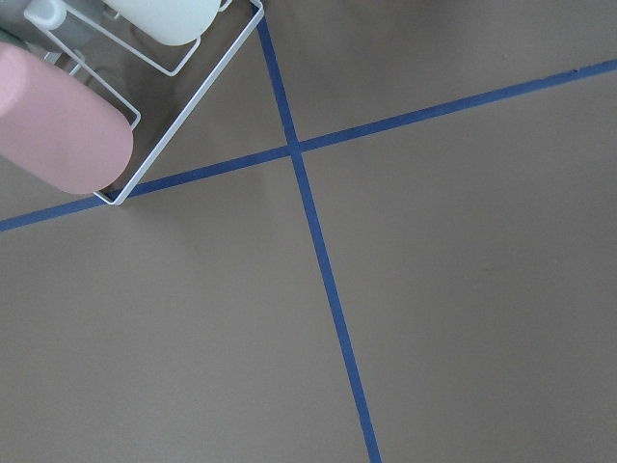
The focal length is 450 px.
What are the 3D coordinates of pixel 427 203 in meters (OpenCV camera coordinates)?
(0.109, -0.029, 0.412)

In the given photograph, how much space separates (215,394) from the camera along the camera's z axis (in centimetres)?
41.9

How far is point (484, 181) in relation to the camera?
41.1 cm

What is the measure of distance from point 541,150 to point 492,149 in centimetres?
4.5

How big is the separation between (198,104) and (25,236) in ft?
0.670

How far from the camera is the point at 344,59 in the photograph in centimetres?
41.2

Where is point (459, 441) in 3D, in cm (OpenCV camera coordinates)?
(13.9, 19.2, 41.5)

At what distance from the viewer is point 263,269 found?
416 millimetres

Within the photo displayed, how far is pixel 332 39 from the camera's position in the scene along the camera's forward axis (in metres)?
0.411

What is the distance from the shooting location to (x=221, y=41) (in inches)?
16.23

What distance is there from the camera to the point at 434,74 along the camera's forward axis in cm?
41.0

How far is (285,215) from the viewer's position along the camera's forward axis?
1.362 ft

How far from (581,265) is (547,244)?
1.47 inches

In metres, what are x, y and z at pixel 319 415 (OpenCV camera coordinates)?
(0.010, 0.168, 0.417)

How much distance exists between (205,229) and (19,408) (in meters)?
0.246

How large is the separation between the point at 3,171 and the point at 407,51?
1.289ft

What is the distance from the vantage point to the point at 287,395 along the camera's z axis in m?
0.418

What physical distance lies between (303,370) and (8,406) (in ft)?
0.926
